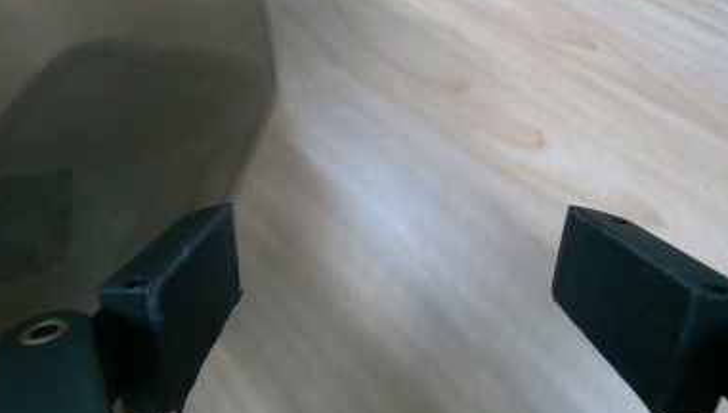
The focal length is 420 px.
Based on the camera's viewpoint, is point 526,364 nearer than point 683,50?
Yes

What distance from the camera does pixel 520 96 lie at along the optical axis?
182mm

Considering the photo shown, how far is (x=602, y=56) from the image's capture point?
192 millimetres

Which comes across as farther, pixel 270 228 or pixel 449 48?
pixel 449 48

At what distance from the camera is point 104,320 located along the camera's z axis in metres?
0.064

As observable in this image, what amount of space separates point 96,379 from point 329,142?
0.133 meters

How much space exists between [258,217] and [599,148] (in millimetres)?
137

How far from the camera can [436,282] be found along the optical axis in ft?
0.469

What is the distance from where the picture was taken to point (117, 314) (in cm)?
6.4

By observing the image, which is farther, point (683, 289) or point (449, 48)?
point (449, 48)

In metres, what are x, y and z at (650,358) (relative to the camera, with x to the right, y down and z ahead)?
(0.049, 0.026, 0.072)

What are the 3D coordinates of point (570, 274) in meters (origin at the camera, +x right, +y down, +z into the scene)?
(0.046, 0.015, 0.094)

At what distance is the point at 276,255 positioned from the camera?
15.0 centimetres

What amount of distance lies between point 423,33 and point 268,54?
7.6cm

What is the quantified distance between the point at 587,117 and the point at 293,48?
0.137 meters

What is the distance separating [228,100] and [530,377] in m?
0.163

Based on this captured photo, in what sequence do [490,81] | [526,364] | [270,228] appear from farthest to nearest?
1. [490,81]
2. [270,228]
3. [526,364]

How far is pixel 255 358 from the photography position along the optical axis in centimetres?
13.3

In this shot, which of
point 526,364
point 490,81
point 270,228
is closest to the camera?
point 526,364

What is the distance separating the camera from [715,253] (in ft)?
0.472

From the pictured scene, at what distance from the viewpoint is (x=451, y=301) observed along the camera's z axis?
0.140 m

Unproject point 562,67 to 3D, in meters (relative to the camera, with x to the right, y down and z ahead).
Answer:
(0.090, -0.063, 0.190)
